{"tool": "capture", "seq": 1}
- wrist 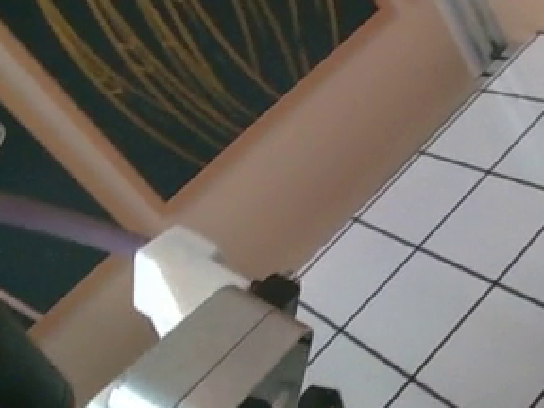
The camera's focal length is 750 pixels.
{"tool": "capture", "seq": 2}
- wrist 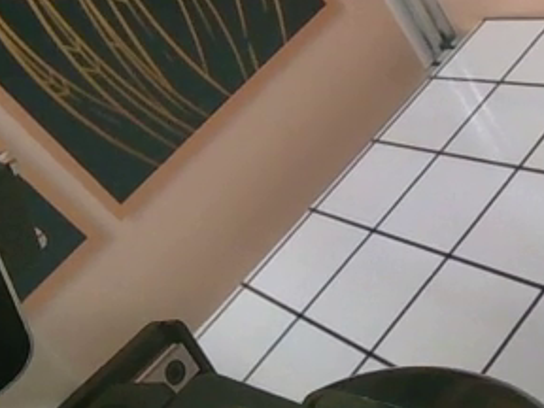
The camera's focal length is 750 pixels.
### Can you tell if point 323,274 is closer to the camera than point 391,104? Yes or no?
Yes

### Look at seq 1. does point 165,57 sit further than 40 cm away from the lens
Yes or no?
Yes

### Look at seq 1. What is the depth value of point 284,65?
I'd say 76.7 cm.

